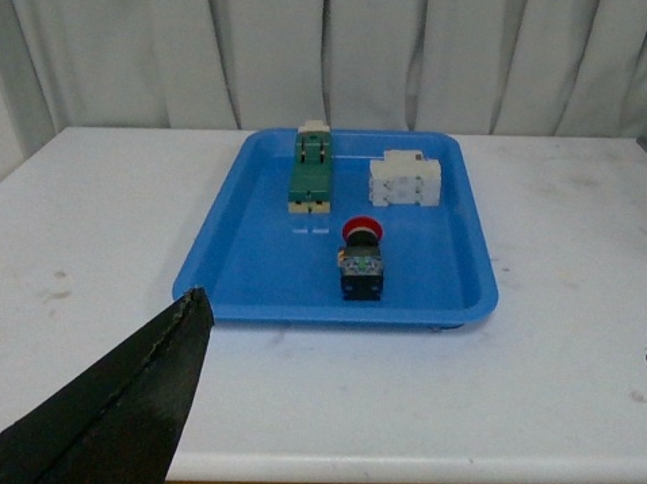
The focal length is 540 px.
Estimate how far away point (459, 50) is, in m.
0.68
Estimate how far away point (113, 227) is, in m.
0.56
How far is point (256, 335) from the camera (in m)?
0.43
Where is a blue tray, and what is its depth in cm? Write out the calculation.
Location: (261, 260)
Edge pixels: (205, 223), (481, 231)
Apparent size = √((481 − 205)² + (231 − 223)²) = 276 px
Real size ≈ 26.1 cm
Depth = focal length × real size / apparent size = 540 × 26.1 / 276 = 51.1 cm
